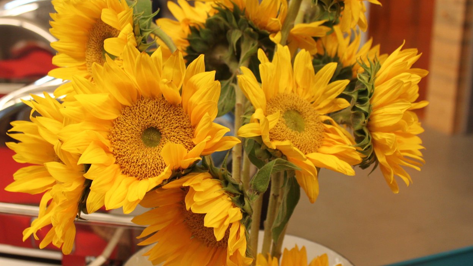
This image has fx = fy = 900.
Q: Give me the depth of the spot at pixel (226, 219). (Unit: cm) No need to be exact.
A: 64 cm.
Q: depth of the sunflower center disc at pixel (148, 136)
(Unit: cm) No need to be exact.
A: 67 cm.
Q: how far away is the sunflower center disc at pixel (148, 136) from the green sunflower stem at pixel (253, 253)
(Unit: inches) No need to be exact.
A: 6 in.
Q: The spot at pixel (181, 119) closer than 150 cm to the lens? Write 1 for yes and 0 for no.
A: 1
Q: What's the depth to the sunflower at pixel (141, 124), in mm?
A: 672 mm.
